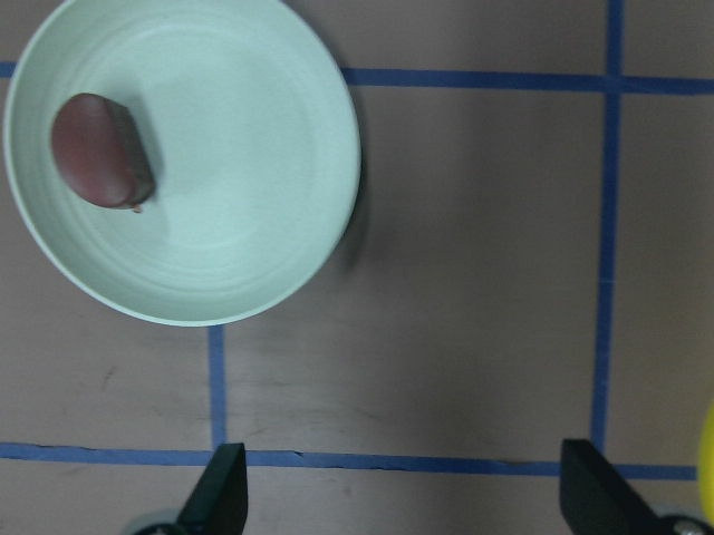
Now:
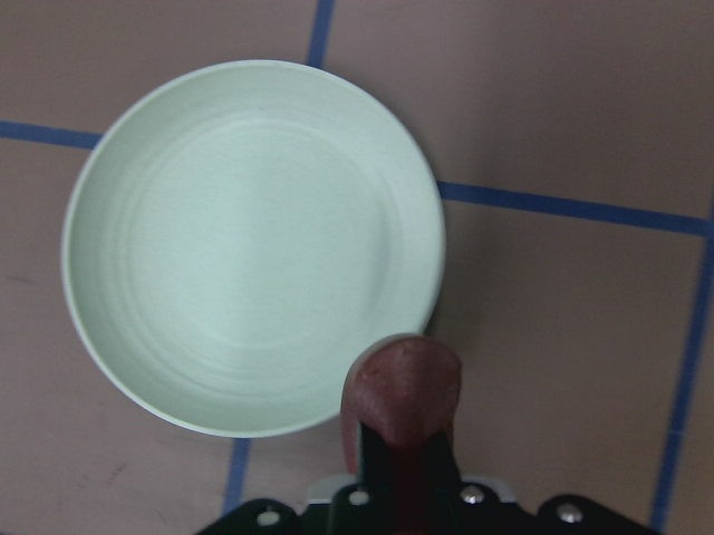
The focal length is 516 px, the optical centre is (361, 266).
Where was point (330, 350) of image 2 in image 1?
[279, 241]
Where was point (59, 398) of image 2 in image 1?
[37, 314]
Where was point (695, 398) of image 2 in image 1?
[619, 249]
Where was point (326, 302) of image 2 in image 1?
[270, 197]
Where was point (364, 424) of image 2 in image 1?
on the gripper
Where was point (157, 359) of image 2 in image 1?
[121, 267]
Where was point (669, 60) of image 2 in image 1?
out of view
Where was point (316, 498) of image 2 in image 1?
on the gripper
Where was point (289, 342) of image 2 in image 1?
[240, 238]
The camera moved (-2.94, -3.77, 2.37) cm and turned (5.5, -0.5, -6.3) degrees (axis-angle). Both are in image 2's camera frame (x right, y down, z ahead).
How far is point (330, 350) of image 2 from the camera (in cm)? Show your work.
Match in image 1: (279, 241)
Lens distortion: small
With the camera's turn undone = (279, 241) rotated by (-5.5, 0.5, 6.3) degrees = (284, 282)
Shift in y = 282 - 350 = -68 px
Pixels from centre = 282 - 266 = 16 px
Depth = (focal length × move down - pixels from centre × move ahead) / shift = (516 × (-3.77) - 16 × 2.37) / (-68) = (-1945.32 - 37.92) / (-68) = -1983.24 / (-68) = 29.2 cm
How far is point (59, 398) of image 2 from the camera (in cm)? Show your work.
Match in image 1: (37, 314)
Lens distortion: small
With the camera's turn undone = (37, 314) rotated by (-5.5, 0.5, 6.3) degrees = (34, 328)
Shift in y = 328 - 398 = -70 px
Pixels from centre = 328 - 266 = 62 px
Depth = (focal length × move down - pixels from centre × move ahead) / shift = (516 × (-3.77) - 62 × 2.37) / (-70) = (-1945.32 - 146.94) / (-70) = -2092.26 / (-70) = 29.9 cm
